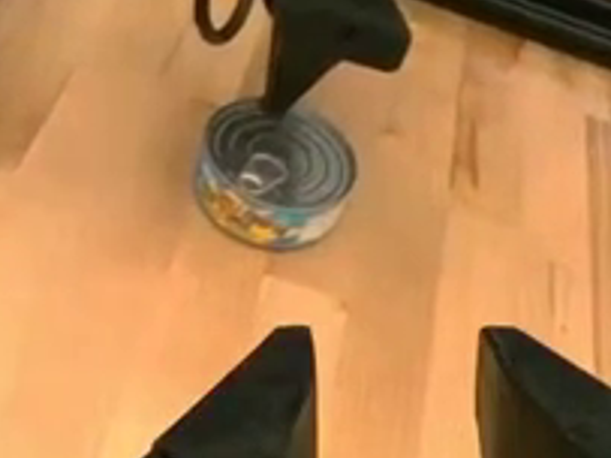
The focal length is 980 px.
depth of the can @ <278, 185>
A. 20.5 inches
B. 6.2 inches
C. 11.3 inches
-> A
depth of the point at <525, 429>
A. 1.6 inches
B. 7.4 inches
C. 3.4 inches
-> C
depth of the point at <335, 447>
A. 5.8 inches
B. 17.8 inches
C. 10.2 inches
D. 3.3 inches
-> B
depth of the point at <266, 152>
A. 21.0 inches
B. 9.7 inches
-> A
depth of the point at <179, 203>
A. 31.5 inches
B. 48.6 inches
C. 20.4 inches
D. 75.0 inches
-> C
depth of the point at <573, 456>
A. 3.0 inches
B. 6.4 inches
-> A
